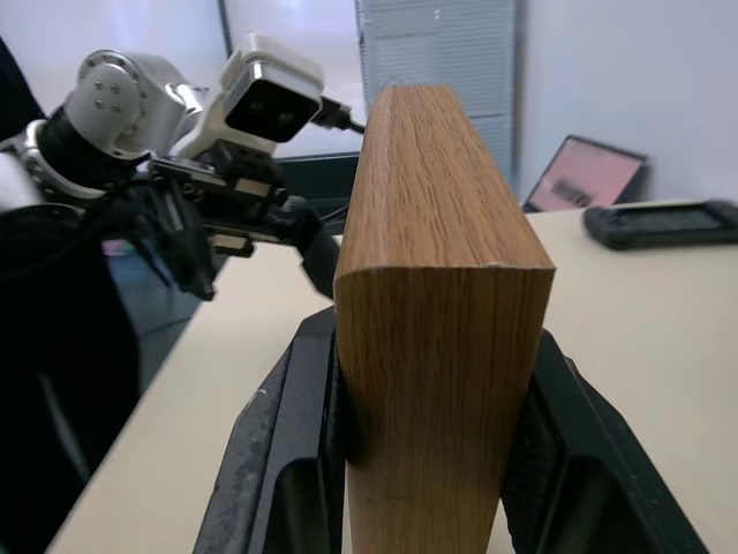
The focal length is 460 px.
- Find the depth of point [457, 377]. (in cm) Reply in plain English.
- Roughly 6.5 cm from the viewpoint.
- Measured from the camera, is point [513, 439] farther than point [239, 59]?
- No
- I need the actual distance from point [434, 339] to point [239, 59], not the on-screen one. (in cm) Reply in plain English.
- Close to 20.8 cm.
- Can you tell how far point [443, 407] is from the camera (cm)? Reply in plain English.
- Looks like 6.8 cm.
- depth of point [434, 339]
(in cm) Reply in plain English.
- Its depth is about 6.2 cm.
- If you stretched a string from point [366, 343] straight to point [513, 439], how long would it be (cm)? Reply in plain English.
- roughly 2.9 cm
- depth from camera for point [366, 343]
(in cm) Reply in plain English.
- About 6.4 cm.
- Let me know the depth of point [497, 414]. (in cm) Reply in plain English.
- It's roughly 6.8 cm from the lens.
